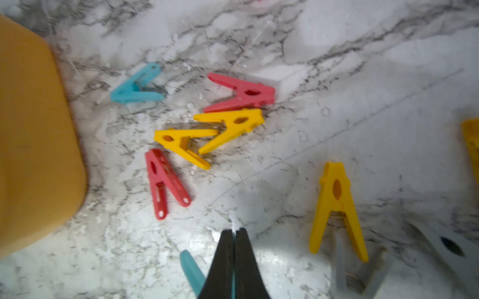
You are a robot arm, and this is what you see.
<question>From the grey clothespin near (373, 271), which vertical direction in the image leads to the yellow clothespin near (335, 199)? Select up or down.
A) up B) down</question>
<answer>A</answer>
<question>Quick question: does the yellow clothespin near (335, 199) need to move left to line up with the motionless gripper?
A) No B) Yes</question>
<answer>B</answer>
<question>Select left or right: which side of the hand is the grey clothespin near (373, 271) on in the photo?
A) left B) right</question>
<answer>B</answer>
